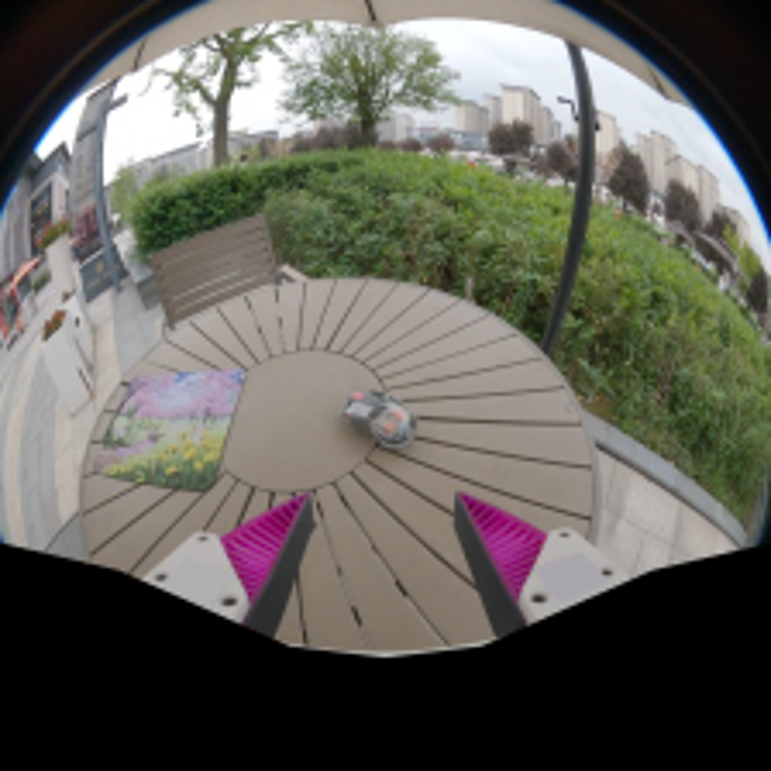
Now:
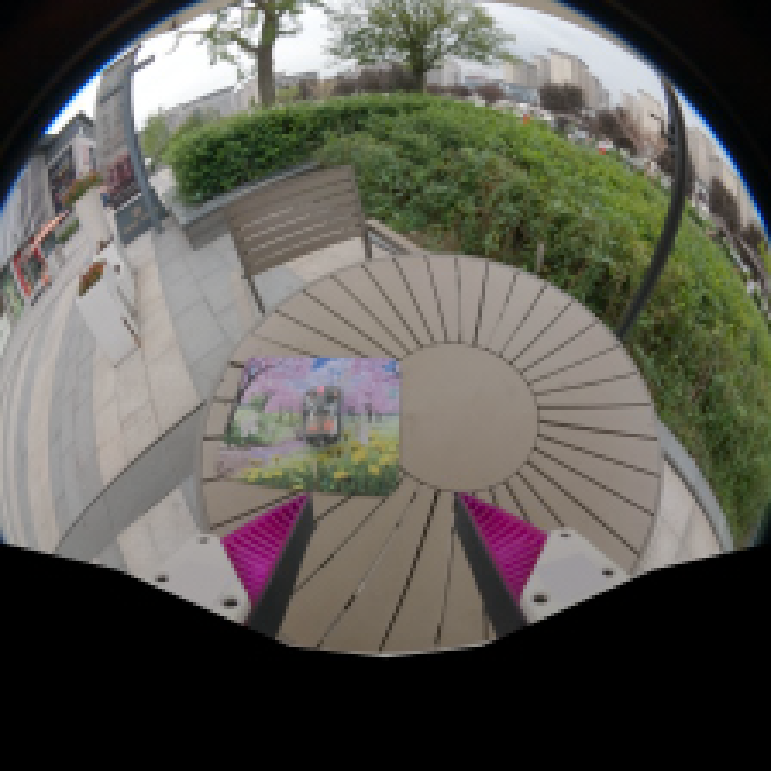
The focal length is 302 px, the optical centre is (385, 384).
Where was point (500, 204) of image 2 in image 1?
[426, 245]
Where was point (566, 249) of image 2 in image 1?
[493, 278]
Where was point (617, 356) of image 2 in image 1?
[513, 345]
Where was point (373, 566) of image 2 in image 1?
hidden
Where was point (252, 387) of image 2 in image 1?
[130, 400]
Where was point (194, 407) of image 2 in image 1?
hidden
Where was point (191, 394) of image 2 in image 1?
hidden
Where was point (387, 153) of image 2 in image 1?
[321, 208]
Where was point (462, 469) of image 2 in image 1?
[283, 468]
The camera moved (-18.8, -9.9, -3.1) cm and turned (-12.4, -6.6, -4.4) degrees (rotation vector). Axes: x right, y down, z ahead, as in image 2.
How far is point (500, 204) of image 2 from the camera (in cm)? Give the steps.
In image 1: (426, 245)
Lens distortion: too large to triangulate
Depth by eye ≈ 162.1 cm
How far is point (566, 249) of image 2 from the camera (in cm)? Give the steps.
In image 1: (493, 278)
Lens distortion: too large to triangulate
Depth by eye ≈ 140.4 cm
